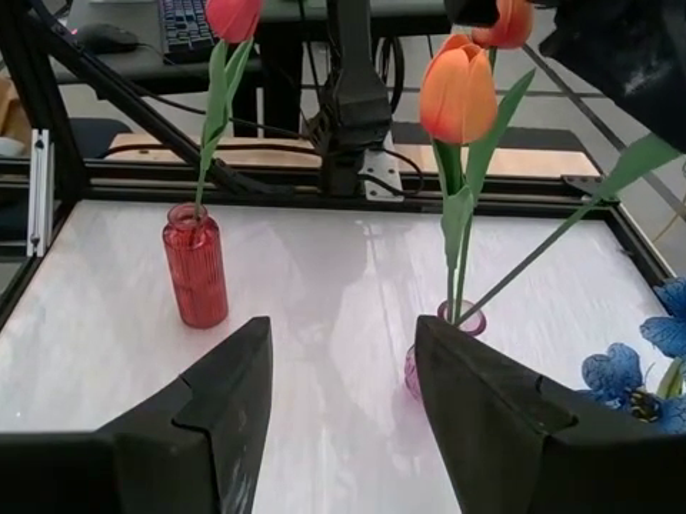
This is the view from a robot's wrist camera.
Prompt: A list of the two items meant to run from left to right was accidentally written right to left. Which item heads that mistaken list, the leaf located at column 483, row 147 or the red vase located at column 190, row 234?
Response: The leaf

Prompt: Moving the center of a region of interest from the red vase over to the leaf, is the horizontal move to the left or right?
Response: Right

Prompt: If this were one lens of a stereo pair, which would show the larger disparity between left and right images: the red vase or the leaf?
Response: The leaf

